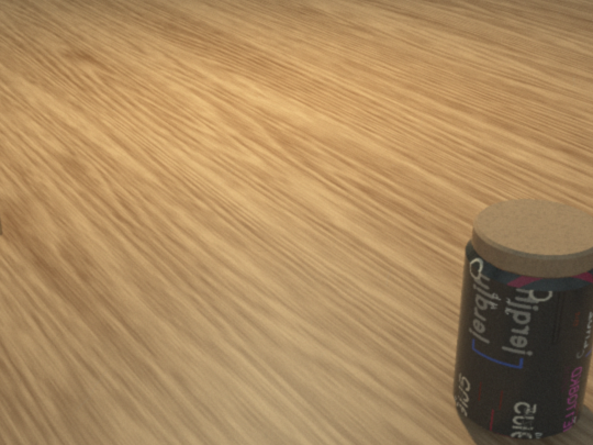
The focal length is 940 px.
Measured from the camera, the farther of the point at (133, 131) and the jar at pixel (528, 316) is the point at (133, 131).
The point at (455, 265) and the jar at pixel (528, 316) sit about 24 centimeters from each other.
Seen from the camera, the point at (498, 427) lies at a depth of 57 centimeters.
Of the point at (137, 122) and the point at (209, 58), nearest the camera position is the point at (137, 122).
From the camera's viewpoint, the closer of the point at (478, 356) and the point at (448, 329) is the point at (478, 356).
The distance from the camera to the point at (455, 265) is 77 centimeters.
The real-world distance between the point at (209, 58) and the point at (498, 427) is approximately 82 centimeters.
